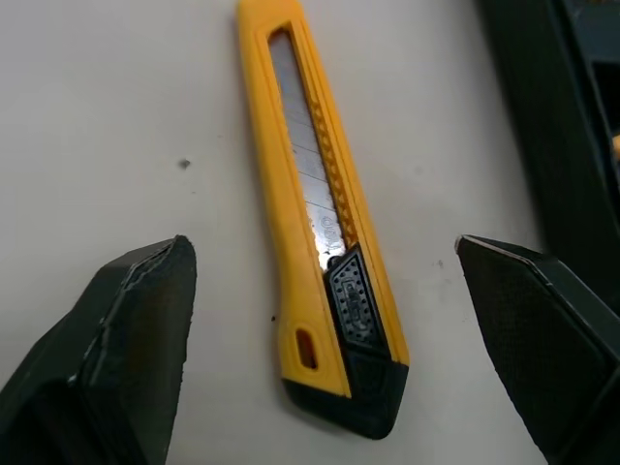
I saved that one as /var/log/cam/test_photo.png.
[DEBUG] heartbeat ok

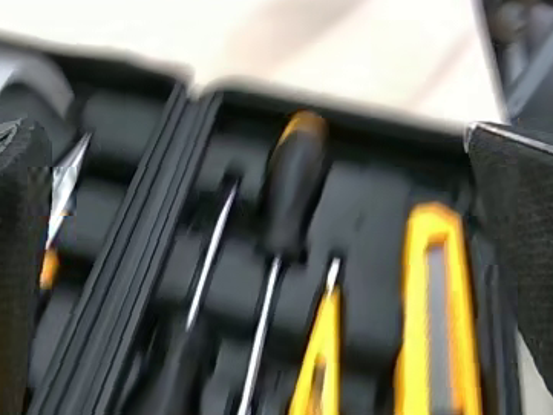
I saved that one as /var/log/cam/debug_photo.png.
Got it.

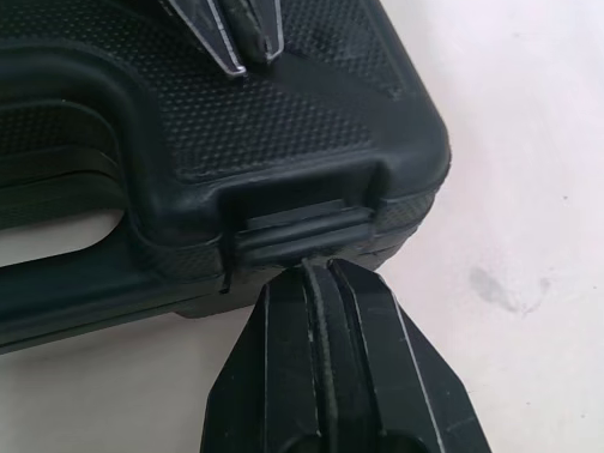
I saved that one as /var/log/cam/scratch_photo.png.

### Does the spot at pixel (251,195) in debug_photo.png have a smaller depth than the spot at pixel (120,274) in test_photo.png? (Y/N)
N

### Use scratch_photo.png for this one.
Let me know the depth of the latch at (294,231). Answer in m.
0.090

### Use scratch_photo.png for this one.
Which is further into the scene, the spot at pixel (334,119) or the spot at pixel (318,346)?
spot at pixel (334,119)

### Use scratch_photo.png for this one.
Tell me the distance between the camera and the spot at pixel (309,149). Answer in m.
0.085

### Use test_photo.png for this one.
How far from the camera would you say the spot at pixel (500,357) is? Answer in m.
0.080

